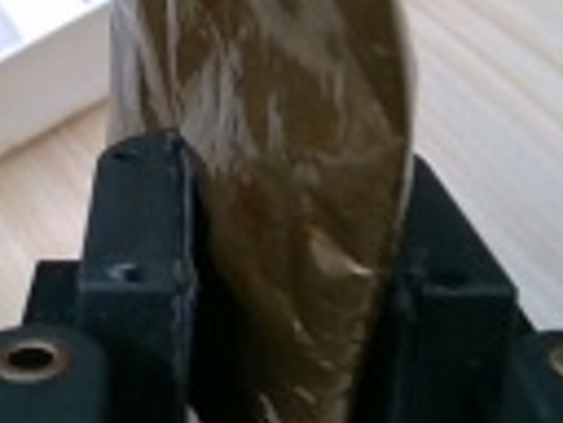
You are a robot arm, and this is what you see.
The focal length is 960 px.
Q1. closer to camera: pixel [248, 231] or pixel [32, 253]?
A1. pixel [248, 231]

Q2. Distance from pixel [521, 2] to pixel [248, 231]? Give it in inches. A rough figure will do. Leave out the unit.
A2. 12

Q3. whats closer to the camera pixel [28, 19] or pixel [486, 200]
A3. pixel [486, 200]

Q4. What's the distance from my viewpoint to pixel [477, 398]? Give it in inches. A rough figure will do. Leave out the unit.
A4. 3

Q5. What's the z-distance of pixel [521, 2] from the camera? Give it in inches. A rough figure will do. Leave out the unit.
A5. 14

